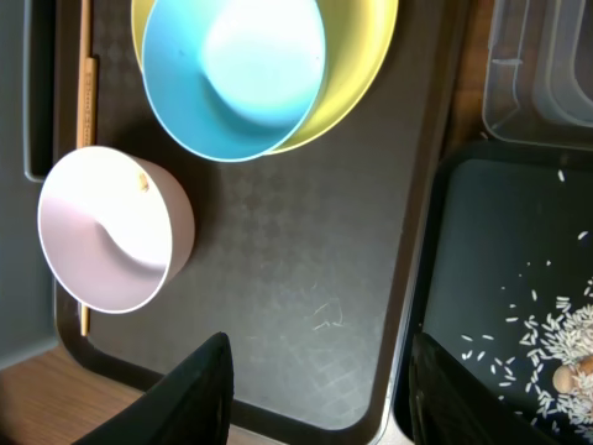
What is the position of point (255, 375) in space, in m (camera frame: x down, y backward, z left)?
(0.121, -0.320, 0.032)

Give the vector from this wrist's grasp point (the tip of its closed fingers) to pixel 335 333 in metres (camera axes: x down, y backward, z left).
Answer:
(0.046, -0.196, -0.024)

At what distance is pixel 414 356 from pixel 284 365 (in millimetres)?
237

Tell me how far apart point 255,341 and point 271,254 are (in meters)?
0.07

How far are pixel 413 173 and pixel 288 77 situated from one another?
4.11 inches

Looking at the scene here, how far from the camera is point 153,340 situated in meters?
0.35

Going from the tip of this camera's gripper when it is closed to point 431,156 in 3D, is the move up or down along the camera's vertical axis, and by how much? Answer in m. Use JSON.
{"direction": "up", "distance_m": 0.075}

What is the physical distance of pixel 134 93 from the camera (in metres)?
0.32

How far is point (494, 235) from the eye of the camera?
0.24m

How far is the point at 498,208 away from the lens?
240 millimetres

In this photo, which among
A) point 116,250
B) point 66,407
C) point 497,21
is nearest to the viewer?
point 497,21

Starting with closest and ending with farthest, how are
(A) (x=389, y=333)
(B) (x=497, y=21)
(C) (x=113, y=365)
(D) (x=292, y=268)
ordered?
(B) (x=497, y=21) → (A) (x=389, y=333) → (D) (x=292, y=268) → (C) (x=113, y=365)

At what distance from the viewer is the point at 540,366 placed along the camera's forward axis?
24.5 cm

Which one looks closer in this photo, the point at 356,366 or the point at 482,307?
the point at 482,307

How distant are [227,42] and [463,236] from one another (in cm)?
20.5

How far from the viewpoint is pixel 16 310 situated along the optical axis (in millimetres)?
349

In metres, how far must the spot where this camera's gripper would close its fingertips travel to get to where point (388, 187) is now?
0.18

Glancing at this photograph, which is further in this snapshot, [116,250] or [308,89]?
[116,250]

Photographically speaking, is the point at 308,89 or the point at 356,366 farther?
the point at 356,366

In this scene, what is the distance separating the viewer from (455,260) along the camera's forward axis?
254 mm

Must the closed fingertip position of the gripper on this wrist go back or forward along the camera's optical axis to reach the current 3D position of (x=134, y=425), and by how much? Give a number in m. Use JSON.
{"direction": "back", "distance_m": 0.038}

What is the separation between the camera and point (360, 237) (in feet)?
0.90

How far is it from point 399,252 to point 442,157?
0.221 ft

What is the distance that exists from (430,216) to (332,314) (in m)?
0.10

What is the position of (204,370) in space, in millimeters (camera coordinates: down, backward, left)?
(27, -74, 17)

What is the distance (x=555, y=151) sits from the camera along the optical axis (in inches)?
8.80

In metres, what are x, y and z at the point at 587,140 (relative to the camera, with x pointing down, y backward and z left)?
(-0.047, -0.218, -0.166)
